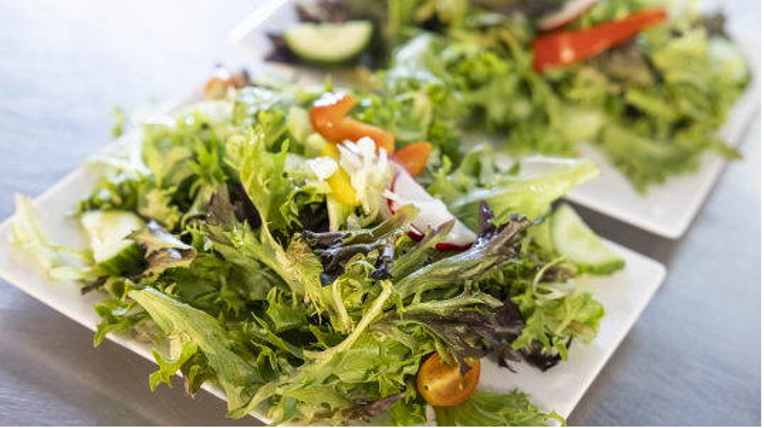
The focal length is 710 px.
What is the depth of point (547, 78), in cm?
38.2
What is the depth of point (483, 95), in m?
0.360
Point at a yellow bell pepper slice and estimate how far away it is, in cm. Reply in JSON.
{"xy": [340, 179], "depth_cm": 25.0}
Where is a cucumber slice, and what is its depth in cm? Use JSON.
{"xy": [328, 41], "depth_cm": 38.6}
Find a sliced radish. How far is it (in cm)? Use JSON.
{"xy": [428, 211], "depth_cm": 25.2}
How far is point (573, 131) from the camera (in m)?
0.374
